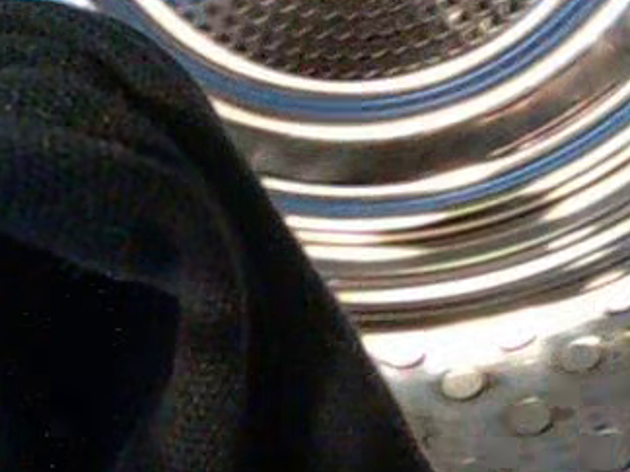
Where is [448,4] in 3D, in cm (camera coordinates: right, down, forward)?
(7.5, -13.0, 43.1)

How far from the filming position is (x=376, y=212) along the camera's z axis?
44.4 cm

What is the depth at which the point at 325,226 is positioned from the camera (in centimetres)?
44.7

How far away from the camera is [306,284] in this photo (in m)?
0.08

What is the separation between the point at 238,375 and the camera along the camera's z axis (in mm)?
74

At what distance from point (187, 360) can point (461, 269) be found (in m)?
0.36

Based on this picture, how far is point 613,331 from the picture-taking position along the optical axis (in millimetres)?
384

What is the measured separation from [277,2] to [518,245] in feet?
0.62

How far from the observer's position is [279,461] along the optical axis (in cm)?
7.9

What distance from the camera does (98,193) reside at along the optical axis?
0.06m

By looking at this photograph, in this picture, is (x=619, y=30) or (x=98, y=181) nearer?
(x=98, y=181)

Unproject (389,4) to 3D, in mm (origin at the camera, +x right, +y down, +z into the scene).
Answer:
(43, -132, 437)

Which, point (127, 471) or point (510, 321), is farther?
point (510, 321)

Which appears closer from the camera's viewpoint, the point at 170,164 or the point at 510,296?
the point at 170,164

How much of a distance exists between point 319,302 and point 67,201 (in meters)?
0.03

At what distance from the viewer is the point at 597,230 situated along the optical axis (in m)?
0.41

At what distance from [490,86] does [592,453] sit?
194 mm

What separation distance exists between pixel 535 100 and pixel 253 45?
6.43 inches

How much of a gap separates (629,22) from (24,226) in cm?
41.0

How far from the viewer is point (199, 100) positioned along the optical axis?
76 mm

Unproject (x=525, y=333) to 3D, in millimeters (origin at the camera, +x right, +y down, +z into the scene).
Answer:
(104, 47, 399)
